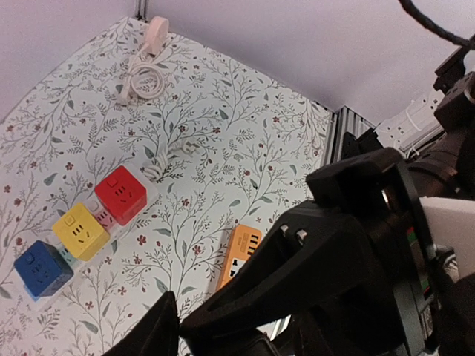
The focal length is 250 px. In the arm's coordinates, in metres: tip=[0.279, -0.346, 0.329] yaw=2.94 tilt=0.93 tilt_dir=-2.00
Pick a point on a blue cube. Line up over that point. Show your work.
Blue cube: pixel (43, 271)
Going straight down, the gripper lands at: (236, 305)
Offset right in the image: about -0.190 m
Offset up in the image: about 0.003 m
Image right, in the arm's axes = (cos(yaw), sin(yaw)) = (cos(2.94), sin(2.94)) = (-0.980, 0.200)
Image up, in the arm's axes = (-sin(yaw), cos(yaw)) = (-0.200, -0.980)
Move = offset right * image right + offset up * image up = -0.190 * (-0.980, 0.200) + 0.003 * (-0.200, -0.980) = (0.186, -0.041) m
Target = tip + move = (0.279, -0.346) + (0.186, -0.041) = (0.465, -0.387) m
Distance to move = sqrt(0.186^2 + (-0.041)^2) = 0.190 m
Lined up before moving (within 0.02 m)? 0.190 >= 0.02, so no
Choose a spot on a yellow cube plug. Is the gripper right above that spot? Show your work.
Yellow cube plug: pixel (82, 233)
Going straight down, the gripper lands at: (236, 305)
Offset right in the image: about -0.141 m
Offset up in the image: about 0.064 m
Image right, in the arm's axes = (cos(yaw), sin(yaw)) = (cos(2.94), sin(2.94)) = (-0.980, 0.200)
Image up, in the arm's axes = (-sin(yaw), cos(yaw)) = (-0.200, -0.980)
Move = offset right * image right + offset up * image up = -0.141 * (-0.980, 0.200) + 0.064 * (-0.200, -0.980) = (0.125, -0.091) m
Target = tip + move = (0.279, -0.346) + (0.125, -0.091) = (0.404, -0.437) m
Distance to move = sqrt(0.125^2 + (-0.091)^2) = 0.155 m
Lined up (within 0.02 m)? 0.155 >= 0.02, so no
